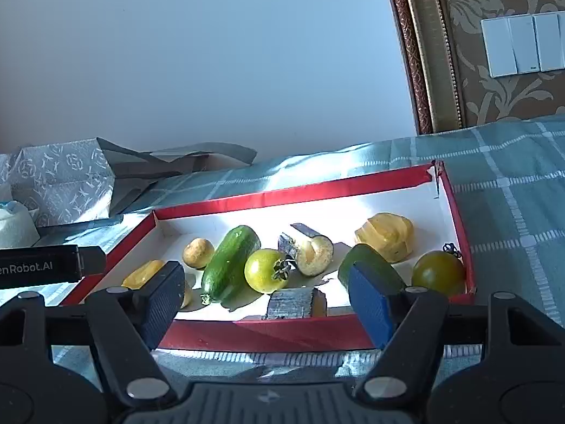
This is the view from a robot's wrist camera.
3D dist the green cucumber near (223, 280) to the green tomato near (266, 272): 0.04 metres
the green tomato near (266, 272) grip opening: 0.03 metres
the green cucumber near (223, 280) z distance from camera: 0.31 metres
